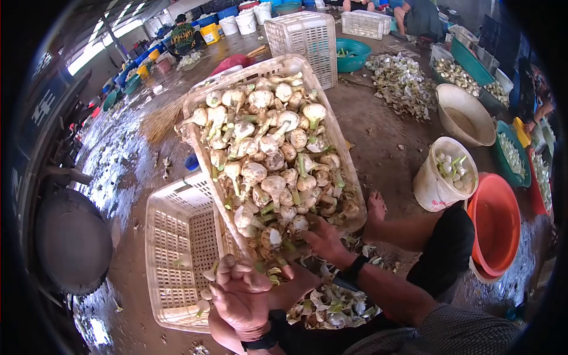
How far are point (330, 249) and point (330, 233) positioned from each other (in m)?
0.039

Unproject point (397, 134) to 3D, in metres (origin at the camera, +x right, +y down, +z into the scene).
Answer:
(0.626, -0.282, 0.889)

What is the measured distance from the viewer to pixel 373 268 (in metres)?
0.314

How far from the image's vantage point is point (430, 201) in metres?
0.621

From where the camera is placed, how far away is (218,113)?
0.393m

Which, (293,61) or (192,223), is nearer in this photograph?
(293,61)

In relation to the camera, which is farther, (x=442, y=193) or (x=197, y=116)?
(x=442, y=193)

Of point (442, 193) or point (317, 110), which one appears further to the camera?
point (442, 193)

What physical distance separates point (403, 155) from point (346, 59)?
81.7 centimetres

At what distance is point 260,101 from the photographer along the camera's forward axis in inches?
15.52

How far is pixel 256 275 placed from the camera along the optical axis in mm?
228

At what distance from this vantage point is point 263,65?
402 millimetres

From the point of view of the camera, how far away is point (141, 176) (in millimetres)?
1102

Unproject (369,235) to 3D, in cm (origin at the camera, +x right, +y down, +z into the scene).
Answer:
(30.8, 20.0, 63.3)

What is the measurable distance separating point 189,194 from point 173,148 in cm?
74.5

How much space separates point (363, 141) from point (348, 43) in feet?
3.686

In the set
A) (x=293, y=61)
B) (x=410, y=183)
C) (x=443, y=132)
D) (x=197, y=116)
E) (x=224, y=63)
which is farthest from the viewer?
(x=224, y=63)

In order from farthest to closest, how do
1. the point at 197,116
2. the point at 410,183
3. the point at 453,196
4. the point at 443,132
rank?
the point at 443,132 > the point at 410,183 > the point at 453,196 > the point at 197,116

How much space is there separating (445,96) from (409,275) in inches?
52.51

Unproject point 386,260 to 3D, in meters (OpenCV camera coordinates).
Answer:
(0.403, 0.318, 0.624)

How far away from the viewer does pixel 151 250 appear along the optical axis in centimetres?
50.4

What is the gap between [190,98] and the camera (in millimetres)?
384

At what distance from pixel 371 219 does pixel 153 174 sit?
1.409 metres
